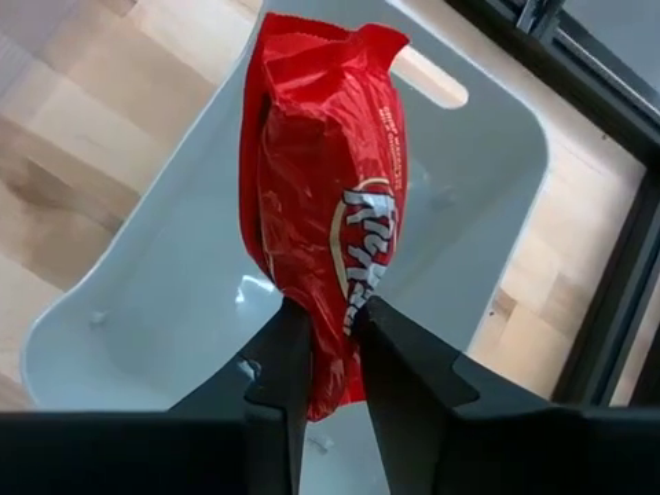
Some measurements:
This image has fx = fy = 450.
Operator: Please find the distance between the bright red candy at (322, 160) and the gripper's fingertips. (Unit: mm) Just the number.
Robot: 42
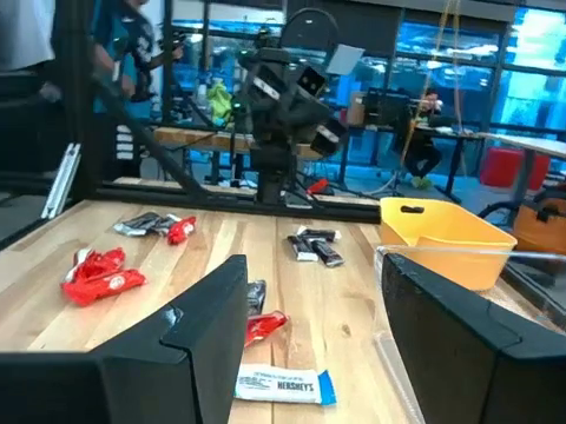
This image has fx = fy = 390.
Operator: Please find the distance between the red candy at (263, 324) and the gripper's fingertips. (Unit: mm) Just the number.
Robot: 290
